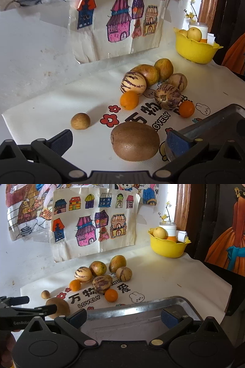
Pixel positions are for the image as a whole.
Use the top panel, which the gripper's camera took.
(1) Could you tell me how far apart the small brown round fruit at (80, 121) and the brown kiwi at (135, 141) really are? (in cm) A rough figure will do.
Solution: 9 centimeters.
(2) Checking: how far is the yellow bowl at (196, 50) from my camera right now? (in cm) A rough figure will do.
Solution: 48 centimeters.
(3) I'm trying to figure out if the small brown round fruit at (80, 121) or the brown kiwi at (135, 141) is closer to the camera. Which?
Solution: The brown kiwi.
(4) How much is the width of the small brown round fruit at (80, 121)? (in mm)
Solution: 31 millimeters.
